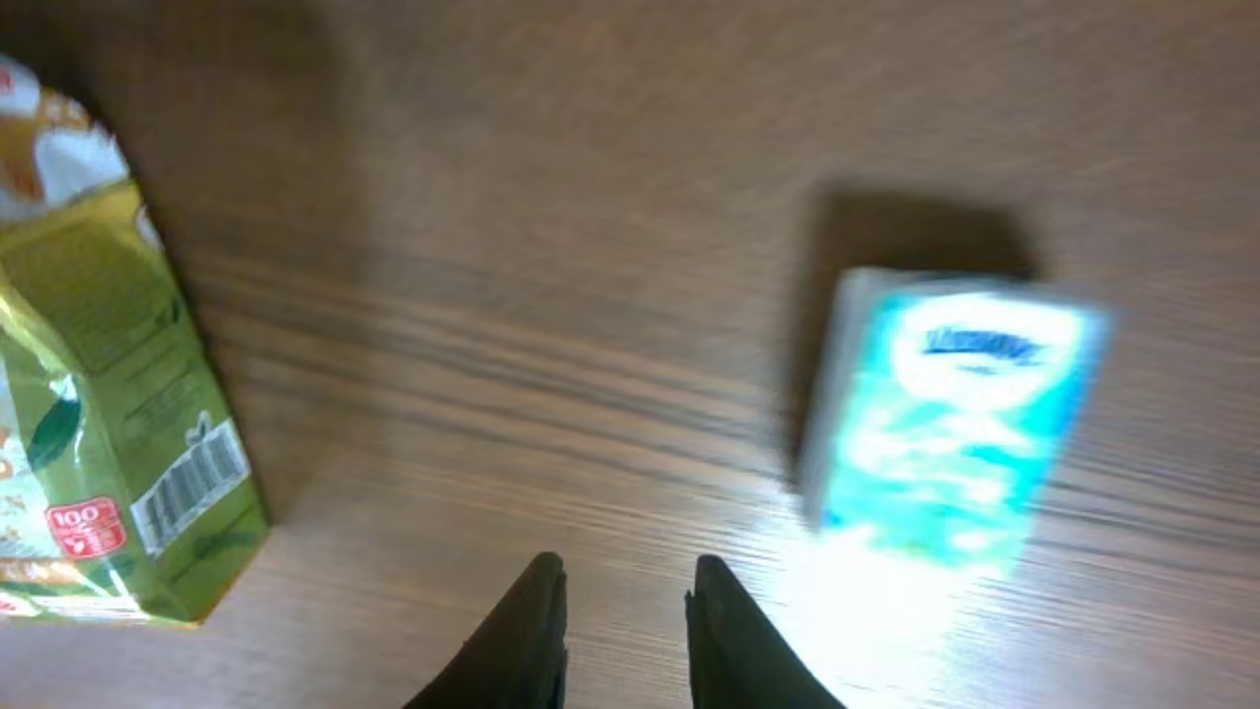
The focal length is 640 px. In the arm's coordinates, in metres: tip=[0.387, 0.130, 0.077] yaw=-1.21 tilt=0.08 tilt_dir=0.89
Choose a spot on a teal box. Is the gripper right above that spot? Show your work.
Teal box: pixel (953, 426)
Spot straight below the gripper: (639, 363)
Error right in the picture ≈ 0.073 m
Error up in the picture ≈ -0.001 m
Picture right, in the arm's axes = (cos(yaw), sin(yaw)) = (cos(-1.21), sin(-1.21)) = (0.353, -0.936)
Picture up, in the arm's axes = (-sin(yaw), cos(yaw)) = (0.936, 0.353)
Move = error right · picture right + error up · picture up = 0.073 · (0.353, -0.936) + (-0.001) · (0.936, 0.353) = (0.025, -0.069) m
New position = tip + move = (0.387, 0.130) + (0.025, -0.069) = (0.412, 0.061) m
Distance to move = √(0.025² + (-0.069)²) = 0.073 m
Lined up (within 0.02 m)? 0.073 ≥ 0.02, so no
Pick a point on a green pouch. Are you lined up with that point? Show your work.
Green pouch: pixel (136, 394)
Spot straight below the gripper: (639, 363)
Error right in the picture ≈ -0.117 m
Error up in the picture ≈ 0.004 m
Picture right, in the arm's axes = (cos(yaw), sin(yaw)) = (cos(-1.21), sin(-1.21)) = (0.353, -0.936)
Picture up, in the arm's axes = (-sin(yaw), cos(yaw)) = (0.936, 0.353)
Move = error right · picture right + error up · picture up = -0.117 · (0.353, -0.936) + 0.004 · (0.936, 0.353) = (-0.038, 0.111) m
New position = tip + move = (0.387, 0.130) + (-0.038, 0.111) = (0.349, 0.241) m
Distance to move = √((-0.038)² + 0.111²) = 0.117 m
Lined up (within 0.02 m)? 0.117 ≥ 0.02, so no
